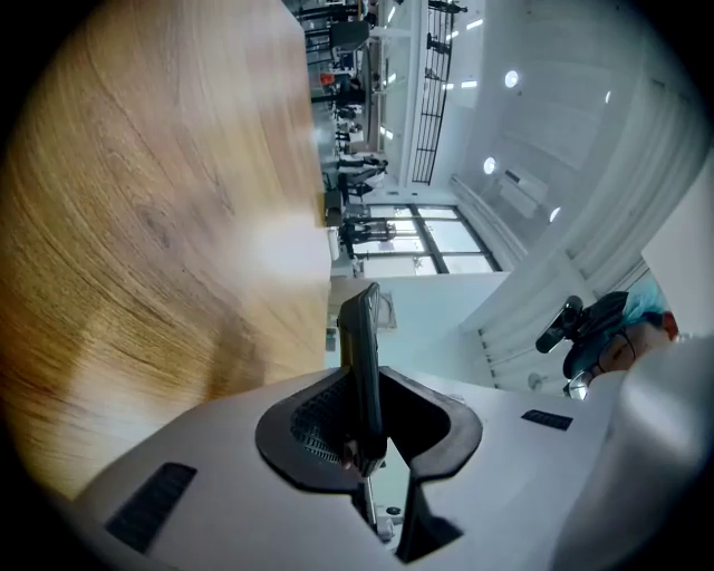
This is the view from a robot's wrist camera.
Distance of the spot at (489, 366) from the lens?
2.18 m
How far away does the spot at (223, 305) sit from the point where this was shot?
0.16 m
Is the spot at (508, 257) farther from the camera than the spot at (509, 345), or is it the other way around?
The spot at (508, 257)
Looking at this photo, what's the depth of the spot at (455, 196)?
5.52 m
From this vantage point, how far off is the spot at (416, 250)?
4.27 m
